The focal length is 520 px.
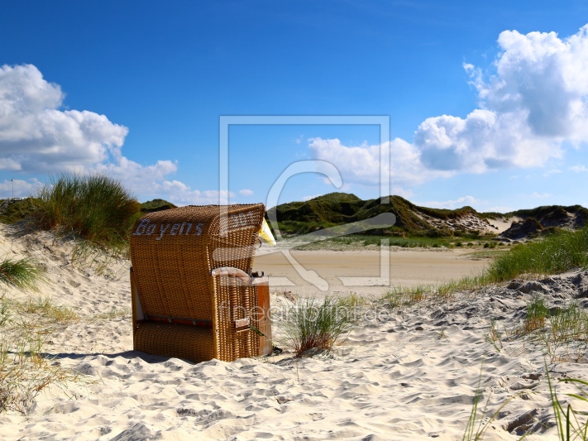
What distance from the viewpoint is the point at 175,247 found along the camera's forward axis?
17.2ft

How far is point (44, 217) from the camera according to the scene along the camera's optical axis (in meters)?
11.1

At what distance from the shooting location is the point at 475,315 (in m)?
6.49

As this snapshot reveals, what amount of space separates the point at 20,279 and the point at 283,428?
6953 millimetres

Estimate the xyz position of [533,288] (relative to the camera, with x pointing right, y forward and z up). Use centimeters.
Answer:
(341, 733, -96)

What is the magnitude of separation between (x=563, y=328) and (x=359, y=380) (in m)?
2.14

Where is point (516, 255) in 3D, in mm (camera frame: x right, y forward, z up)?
(4228, 9816, -661)

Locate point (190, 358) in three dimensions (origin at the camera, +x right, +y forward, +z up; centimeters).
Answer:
(-106, 535, -141)

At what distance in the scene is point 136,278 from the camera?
572cm

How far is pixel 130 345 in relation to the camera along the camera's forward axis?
20.6ft

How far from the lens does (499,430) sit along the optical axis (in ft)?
9.43

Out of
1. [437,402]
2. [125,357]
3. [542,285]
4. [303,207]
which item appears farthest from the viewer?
[303,207]

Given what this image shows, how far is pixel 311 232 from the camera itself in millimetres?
32547

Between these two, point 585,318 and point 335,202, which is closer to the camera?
point 585,318

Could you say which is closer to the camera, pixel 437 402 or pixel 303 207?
pixel 437 402

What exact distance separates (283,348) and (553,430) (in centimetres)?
336

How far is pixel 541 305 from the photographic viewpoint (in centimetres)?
544

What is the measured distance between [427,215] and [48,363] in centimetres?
3775

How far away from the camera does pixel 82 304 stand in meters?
8.79

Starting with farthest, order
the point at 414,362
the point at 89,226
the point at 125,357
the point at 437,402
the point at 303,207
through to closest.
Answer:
the point at 303,207
the point at 89,226
the point at 125,357
the point at 414,362
the point at 437,402

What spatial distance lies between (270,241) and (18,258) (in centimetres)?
608

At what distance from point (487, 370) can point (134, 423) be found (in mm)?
2716
